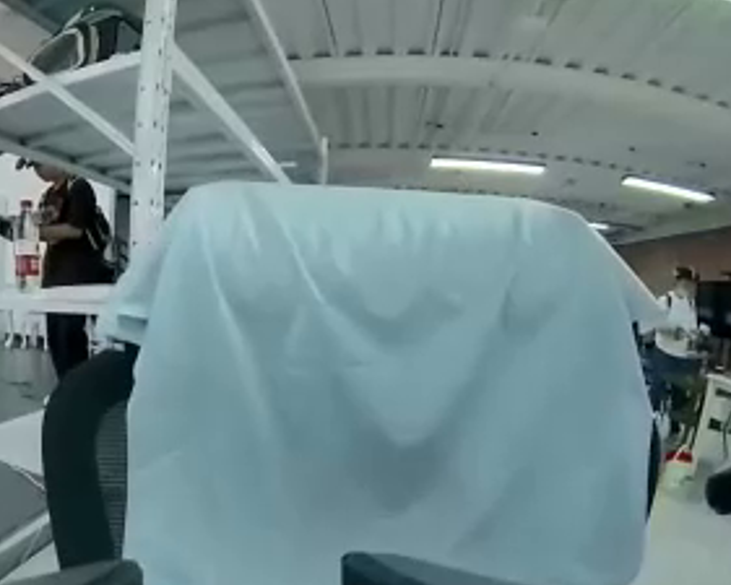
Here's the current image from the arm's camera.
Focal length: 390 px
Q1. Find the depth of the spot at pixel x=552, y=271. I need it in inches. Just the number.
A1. 11.6

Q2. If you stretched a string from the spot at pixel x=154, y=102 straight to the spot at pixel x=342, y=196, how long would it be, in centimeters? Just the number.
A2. 42.4

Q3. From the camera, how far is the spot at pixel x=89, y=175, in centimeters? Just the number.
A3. 108.3

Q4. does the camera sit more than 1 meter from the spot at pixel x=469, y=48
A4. yes

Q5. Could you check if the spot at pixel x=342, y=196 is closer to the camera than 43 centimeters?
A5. yes

